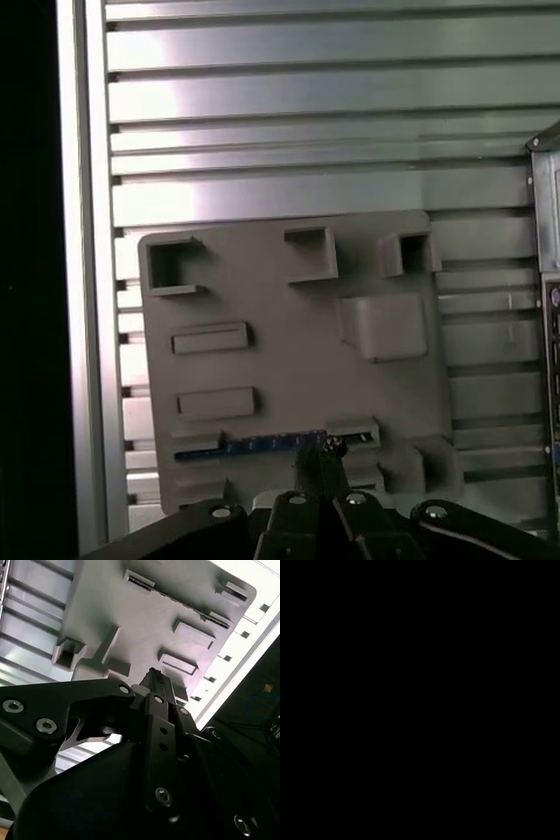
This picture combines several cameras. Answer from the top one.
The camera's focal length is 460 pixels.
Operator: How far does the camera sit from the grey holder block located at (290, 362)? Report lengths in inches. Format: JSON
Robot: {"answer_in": 13.3}
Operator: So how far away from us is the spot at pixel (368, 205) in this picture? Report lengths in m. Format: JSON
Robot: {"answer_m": 0.350}
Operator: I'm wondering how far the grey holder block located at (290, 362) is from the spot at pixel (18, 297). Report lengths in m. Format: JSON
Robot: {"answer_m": 1.036}
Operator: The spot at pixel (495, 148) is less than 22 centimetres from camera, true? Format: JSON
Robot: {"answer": false}
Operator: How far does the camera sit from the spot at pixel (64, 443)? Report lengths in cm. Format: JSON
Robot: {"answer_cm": 111.5}
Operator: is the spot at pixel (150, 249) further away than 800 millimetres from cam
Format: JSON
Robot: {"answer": false}
